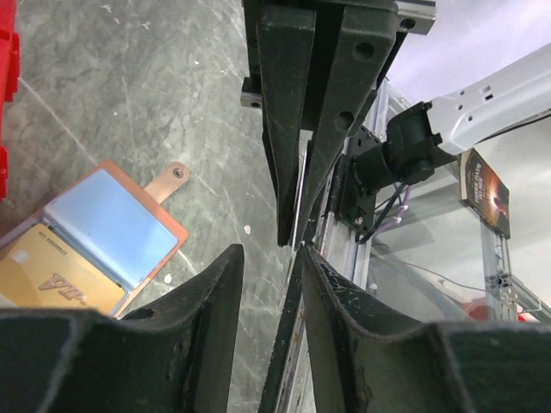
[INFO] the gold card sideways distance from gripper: Left 17.1 cm
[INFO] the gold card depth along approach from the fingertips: 3.7 cm
